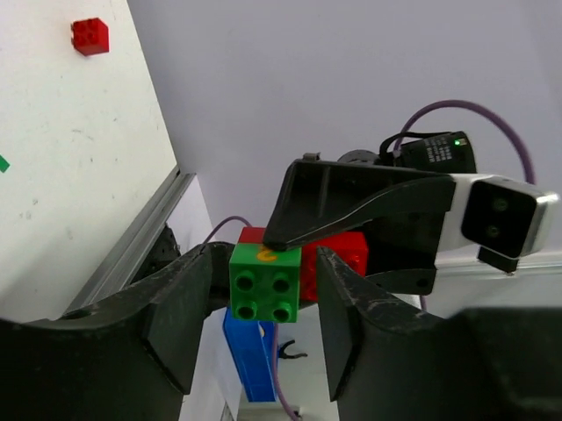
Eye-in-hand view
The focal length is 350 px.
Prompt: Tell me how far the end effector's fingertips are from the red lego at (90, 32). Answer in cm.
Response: 37.7 cm

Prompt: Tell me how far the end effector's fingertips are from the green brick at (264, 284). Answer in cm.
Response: 1.7 cm

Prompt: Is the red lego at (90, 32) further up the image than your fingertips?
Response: yes

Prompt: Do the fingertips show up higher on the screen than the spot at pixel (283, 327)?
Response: yes

